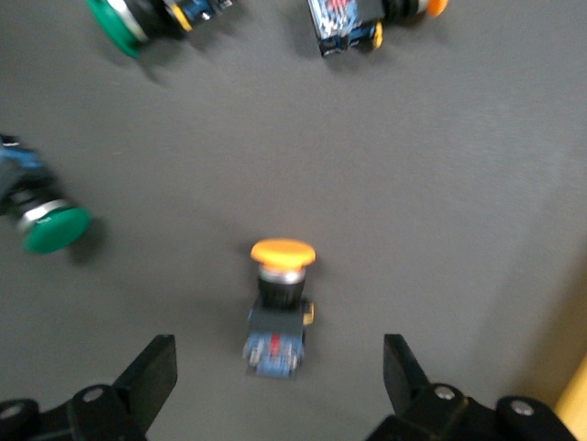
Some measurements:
What's the camera's distance to the surface at <233, 369>, in millimeters? Answer: 250
If I drew a straight line from the surface at <243, 60> to the surface at <371, 398>, how long would it be, in millimeters? Answer: 245
From the camera, how far is the surface at <54, 296>, in millimeters? Answer: 248
Camera-to-surface at <566, 175> range, in millimeters? Answer: 229
What's the 3D distance the surface at <54, 296> to the surface at <229, 170>, in millimeters? Answer: 154
What distance separates the surface at <229, 170> from the camera, in millimeters? Answer: 236
